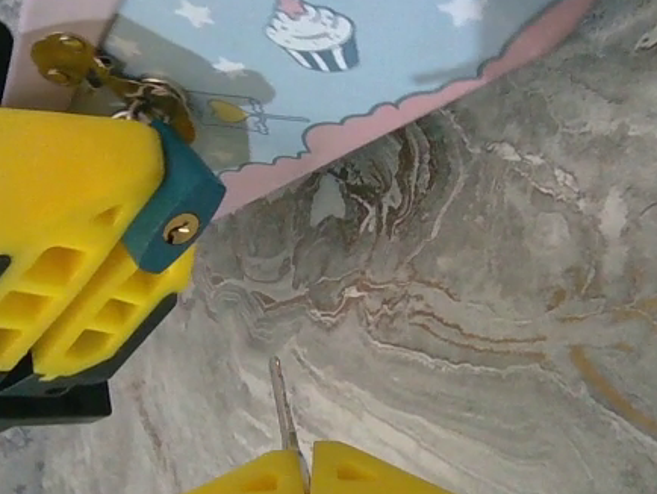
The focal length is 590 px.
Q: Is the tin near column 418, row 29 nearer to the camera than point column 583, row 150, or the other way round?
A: The tin near column 418, row 29
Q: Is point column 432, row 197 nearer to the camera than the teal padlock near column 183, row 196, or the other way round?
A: The teal padlock near column 183, row 196
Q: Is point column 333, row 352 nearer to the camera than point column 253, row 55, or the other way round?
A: Point column 253, row 55
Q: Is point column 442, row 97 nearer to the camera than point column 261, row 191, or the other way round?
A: Point column 442, row 97
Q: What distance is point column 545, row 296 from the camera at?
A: 5.0 inches
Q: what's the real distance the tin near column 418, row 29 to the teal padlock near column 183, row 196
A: 2.2 inches
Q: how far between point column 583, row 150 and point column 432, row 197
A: 1.7 inches
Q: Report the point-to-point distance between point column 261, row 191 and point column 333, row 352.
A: 2.4 inches
